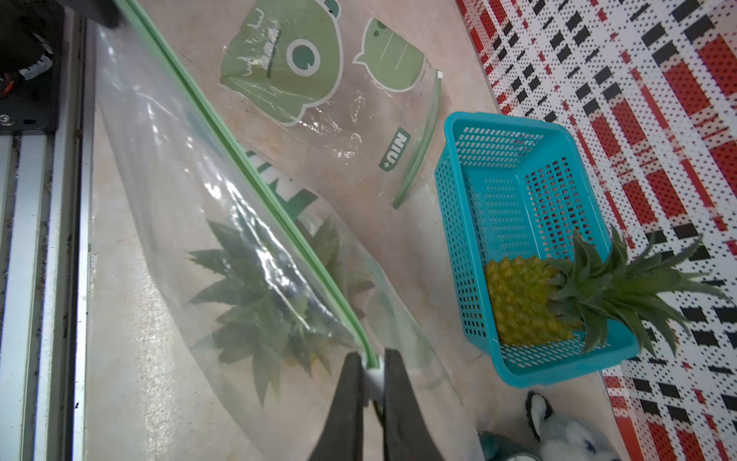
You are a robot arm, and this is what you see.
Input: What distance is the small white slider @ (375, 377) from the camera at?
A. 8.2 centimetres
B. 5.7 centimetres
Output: A
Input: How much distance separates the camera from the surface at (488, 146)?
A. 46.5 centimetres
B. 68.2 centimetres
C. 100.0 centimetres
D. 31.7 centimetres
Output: A
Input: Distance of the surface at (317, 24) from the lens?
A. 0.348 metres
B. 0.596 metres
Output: A
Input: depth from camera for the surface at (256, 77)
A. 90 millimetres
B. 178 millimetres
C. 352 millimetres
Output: C
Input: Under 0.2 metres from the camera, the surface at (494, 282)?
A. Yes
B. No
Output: B
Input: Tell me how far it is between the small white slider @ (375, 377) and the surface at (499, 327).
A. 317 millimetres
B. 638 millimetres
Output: A
